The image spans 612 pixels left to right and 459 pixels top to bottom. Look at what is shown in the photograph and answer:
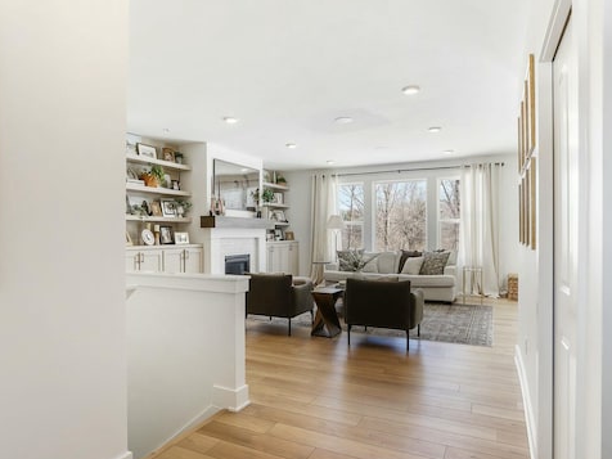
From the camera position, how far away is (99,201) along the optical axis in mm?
1750

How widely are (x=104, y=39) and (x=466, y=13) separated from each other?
6.87 feet

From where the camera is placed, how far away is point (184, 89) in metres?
3.89

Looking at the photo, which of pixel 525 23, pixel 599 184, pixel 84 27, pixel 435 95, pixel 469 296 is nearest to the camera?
pixel 599 184

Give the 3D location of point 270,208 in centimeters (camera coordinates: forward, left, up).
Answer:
(897, 78, 45)

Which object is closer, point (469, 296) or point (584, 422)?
point (584, 422)

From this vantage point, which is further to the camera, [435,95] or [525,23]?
[435,95]

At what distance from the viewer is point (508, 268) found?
7.66 metres

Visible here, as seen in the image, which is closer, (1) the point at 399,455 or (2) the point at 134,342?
(1) the point at 399,455

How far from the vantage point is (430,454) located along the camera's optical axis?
2174 mm

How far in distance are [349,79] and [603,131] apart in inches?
121

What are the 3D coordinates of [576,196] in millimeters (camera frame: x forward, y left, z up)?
(991, -621, 77)

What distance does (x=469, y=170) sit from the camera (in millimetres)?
7756

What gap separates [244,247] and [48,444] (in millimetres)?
5735

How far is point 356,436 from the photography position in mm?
2334

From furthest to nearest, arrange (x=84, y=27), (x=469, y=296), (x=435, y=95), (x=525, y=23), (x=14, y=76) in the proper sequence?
1. (x=469, y=296)
2. (x=435, y=95)
3. (x=525, y=23)
4. (x=84, y=27)
5. (x=14, y=76)

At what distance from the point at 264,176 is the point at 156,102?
4339 millimetres

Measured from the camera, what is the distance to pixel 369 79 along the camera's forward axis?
3.65 meters

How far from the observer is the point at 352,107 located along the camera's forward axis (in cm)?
450

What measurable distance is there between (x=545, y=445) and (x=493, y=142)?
530cm

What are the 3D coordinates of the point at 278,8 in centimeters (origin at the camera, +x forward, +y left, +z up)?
(249, 17, 133)

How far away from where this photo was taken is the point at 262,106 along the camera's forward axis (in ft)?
14.6

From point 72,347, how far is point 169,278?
131cm
